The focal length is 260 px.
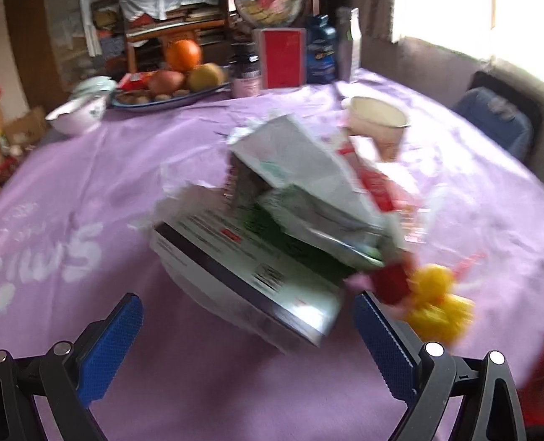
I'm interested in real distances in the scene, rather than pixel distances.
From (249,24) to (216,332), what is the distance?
0.691 m

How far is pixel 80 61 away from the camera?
1899 mm

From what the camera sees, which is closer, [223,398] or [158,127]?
[223,398]

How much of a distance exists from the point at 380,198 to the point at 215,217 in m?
0.116

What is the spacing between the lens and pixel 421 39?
0.993 m

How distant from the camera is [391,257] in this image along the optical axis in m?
0.144

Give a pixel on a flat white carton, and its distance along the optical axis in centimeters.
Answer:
[248, 276], 12.3 centimeters

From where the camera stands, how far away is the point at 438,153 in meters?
0.335

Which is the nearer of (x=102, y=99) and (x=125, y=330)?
(x=125, y=330)

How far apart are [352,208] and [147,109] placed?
19.07 inches

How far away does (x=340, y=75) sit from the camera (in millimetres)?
604

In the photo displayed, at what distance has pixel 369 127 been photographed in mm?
210

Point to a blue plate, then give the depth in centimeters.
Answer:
(168, 98), 45.9 centimeters

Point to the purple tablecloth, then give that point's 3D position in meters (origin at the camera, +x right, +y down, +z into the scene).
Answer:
(80, 205), at (-0.224, -0.018, 0.242)

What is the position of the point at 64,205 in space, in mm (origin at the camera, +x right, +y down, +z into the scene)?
(-254, -19, 243)

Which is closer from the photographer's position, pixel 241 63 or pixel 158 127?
pixel 158 127

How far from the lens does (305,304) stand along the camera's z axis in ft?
0.395

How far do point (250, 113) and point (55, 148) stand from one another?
40.4 centimetres

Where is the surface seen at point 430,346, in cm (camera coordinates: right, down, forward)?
(5.3, 4.1, 6.6)

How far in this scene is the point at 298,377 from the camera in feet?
0.427

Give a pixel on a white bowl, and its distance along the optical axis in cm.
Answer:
(78, 115), 37.1 cm
